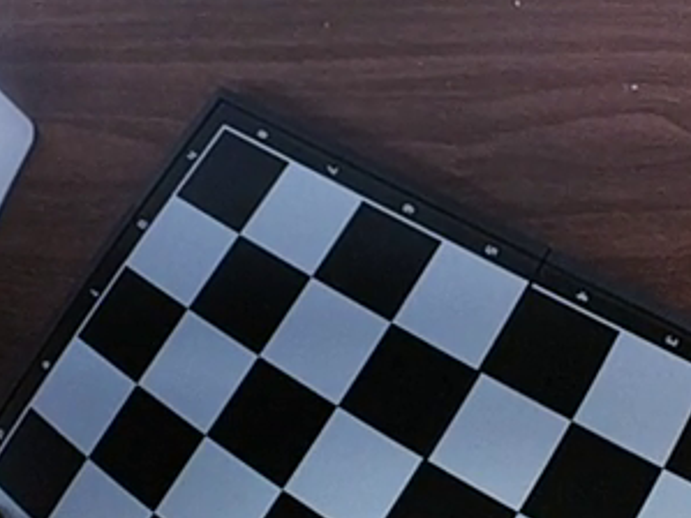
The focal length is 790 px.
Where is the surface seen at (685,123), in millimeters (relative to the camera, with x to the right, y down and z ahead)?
(125, -48, 267)

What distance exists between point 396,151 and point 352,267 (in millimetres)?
55

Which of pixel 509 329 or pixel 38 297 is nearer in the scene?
pixel 509 329

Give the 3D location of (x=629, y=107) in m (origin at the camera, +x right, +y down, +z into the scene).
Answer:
(0.106, -0.055, 0.275)

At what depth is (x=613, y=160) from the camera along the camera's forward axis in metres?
0.269

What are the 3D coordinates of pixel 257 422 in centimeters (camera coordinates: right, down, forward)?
(-2.8, 5.2, 24.8)

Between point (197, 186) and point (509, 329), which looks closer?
point (509, 329)

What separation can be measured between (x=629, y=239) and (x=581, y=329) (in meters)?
0.044

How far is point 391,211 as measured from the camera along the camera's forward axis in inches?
10.39

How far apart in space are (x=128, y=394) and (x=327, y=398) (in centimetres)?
7.0

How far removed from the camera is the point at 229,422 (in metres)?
0.250

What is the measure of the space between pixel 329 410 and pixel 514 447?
2.29 inches

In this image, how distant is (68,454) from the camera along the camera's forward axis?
0.258 metres

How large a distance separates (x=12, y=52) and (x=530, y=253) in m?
0.268

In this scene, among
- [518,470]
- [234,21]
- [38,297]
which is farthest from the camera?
[234,21]

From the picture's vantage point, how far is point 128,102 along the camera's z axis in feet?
1.073

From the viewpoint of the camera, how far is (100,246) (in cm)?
28.5

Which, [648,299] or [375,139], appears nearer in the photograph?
[648,299]

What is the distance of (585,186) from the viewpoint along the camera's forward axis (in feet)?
0.880

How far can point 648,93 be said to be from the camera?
0.275 meters

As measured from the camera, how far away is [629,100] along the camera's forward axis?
0.276 meters

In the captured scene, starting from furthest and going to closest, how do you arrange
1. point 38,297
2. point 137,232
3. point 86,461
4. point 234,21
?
point 234,21, point 38,297, point 137,232, point 86,461

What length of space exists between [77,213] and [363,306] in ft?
0.442
